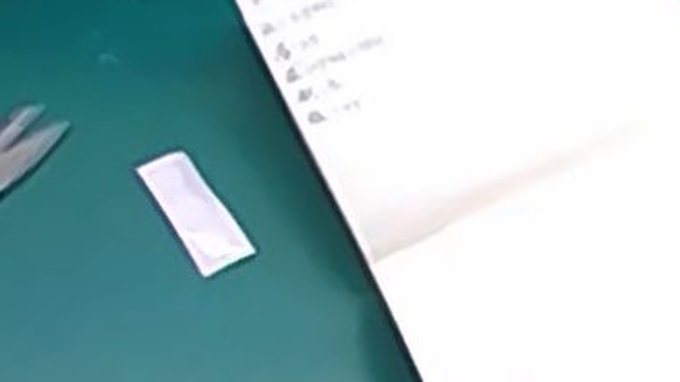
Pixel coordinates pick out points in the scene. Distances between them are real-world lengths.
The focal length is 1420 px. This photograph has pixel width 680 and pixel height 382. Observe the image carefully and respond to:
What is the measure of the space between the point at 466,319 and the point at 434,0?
0.108 meters

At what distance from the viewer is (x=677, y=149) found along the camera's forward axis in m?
0.436

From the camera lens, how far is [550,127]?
1.462 ft

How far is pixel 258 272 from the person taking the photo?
0.451 m

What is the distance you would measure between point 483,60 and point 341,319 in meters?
0.093

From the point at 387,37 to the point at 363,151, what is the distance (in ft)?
0.136

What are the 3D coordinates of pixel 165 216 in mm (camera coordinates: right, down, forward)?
(-57, 8, 461)

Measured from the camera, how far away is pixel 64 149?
0.467m

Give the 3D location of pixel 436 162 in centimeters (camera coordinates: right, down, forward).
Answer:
(3.0, -0.9, 44.7)

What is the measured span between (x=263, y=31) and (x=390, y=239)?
8.1cm

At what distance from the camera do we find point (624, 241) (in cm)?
42.6

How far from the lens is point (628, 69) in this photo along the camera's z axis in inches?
17.64

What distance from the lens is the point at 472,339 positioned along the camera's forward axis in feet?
1.374

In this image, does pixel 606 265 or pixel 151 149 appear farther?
pixel 151 149

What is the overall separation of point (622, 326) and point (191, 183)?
0.473ft

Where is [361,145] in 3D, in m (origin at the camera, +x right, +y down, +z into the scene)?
(0.007, -0.014, 0.448)

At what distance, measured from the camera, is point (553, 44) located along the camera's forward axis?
0.455m

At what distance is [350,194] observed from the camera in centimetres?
44.5

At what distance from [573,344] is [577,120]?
0.072m
